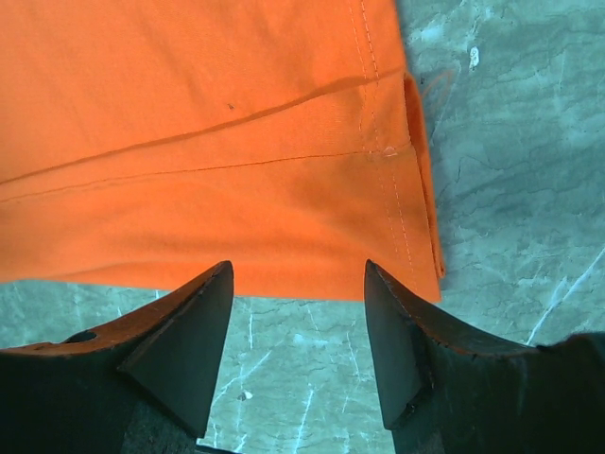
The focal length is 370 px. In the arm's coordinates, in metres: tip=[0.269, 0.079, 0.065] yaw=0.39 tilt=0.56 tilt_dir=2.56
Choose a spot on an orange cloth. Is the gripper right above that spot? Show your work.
Orange cloth: at (181, 136)
Going straight down, the gripper lands at: (333, 222)
Gap right in the picture ≈ -0.089 m
Gap up in the picture ≈ 0.039 m
Picture right, in the arm's axes = (cos(yaw), sin(yaw)) = (cos(0.39), sin(0.39)) = (0.925, 0.380)
Picture up, in the arm's axes = (-sin(yaw), cos(yaw)) = (-0.380, 0.925)
Move = gap right × picture right + gap up × picture up = -0.089 × (0.925, 0.380) + 0.039 × (-0.380, 0.925) = (-0.097, 0.002) m
New position = tip + move = (0.269, 0.079) + (-0.097, 0.002) = (0.172, 0.081) m
Length of the move = √((-0.097)² + 0.002²) = 0.097 m
Lined up (within 0.02 m)? 0.097 ≥ 0.02, so no
